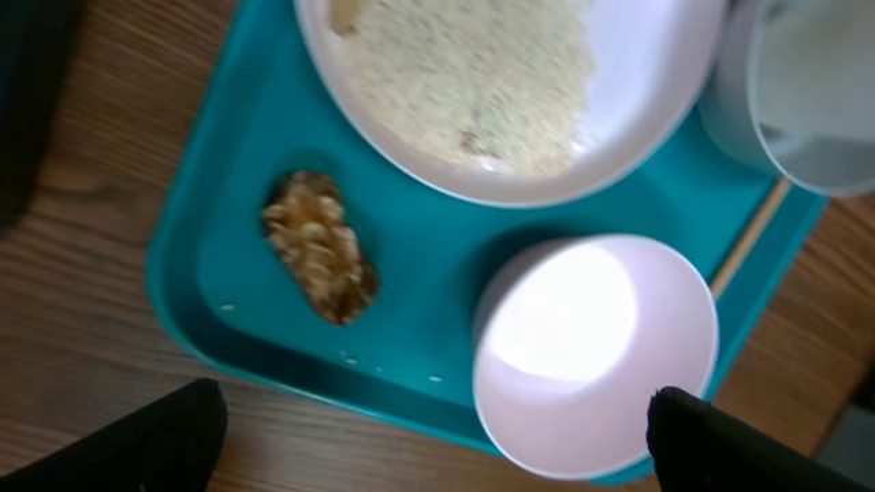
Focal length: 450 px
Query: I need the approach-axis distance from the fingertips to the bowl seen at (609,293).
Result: Roughly 13.0 centimetres.
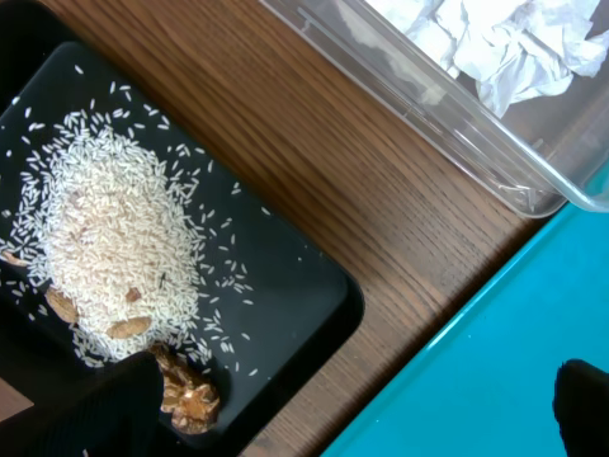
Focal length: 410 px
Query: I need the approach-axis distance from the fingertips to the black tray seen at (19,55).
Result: Roughly 20.1 centimetres.
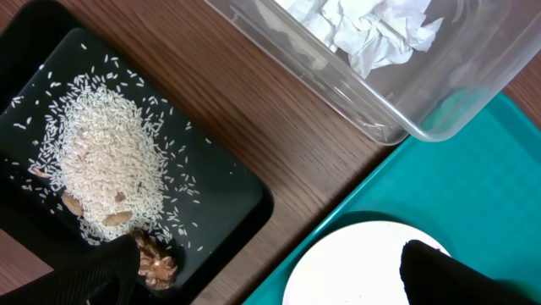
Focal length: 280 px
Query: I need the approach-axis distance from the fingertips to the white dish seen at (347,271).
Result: Roughly 13.7 centimetres.
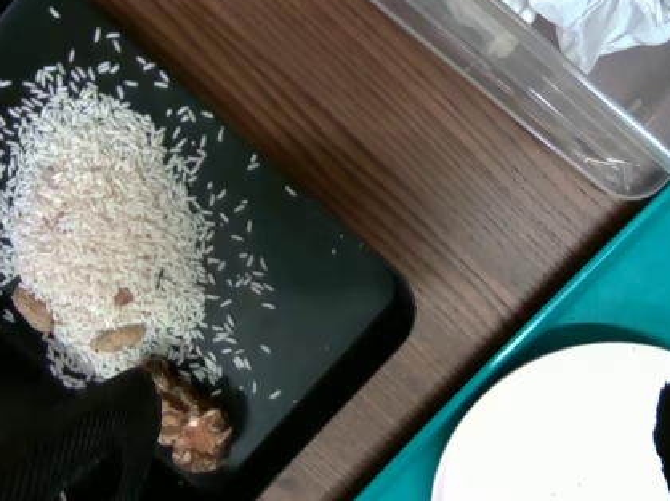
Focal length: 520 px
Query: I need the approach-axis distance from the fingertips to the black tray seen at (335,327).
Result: Roughly 16.0 centimetres.
